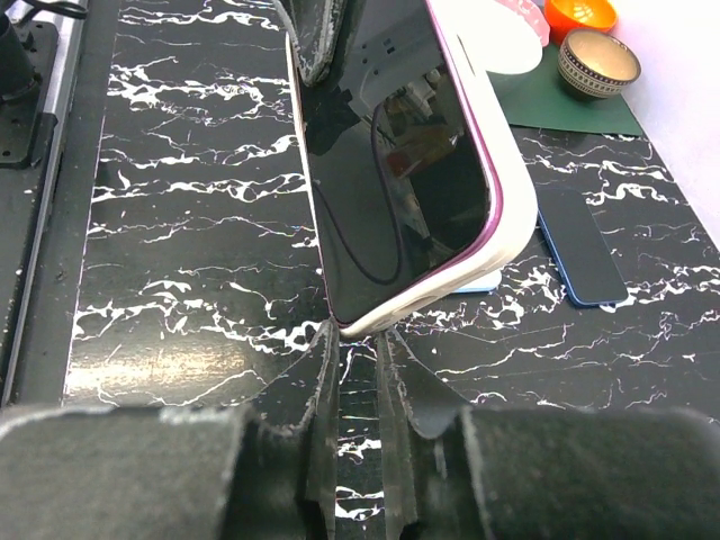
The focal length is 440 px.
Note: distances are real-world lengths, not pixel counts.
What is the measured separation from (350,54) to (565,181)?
1.561 ft

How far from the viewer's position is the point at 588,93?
0.600m

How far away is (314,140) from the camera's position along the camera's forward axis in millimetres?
159

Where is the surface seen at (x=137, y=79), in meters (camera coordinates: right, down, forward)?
(-0.245, -0.211, 0.471)

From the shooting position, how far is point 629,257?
1.655 ft

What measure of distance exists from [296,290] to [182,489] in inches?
14.29

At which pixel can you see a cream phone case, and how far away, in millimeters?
[509,219], 91 millimeters

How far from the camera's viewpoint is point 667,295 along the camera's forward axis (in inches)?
19.23

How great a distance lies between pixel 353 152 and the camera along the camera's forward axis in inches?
5.36

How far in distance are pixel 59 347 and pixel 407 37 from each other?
0.341 metres

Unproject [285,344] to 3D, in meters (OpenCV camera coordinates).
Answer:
(-0.065, 0.058, 0.364)

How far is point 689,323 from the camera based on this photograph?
0.475 m

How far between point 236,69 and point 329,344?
1.608ft

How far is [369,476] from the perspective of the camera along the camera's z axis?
329 mm

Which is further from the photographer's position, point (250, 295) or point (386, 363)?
point (250, 295)

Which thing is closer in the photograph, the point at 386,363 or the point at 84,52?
the point at 386,363

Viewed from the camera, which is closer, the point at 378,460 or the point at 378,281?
the point at 378,281

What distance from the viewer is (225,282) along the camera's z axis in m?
0.379
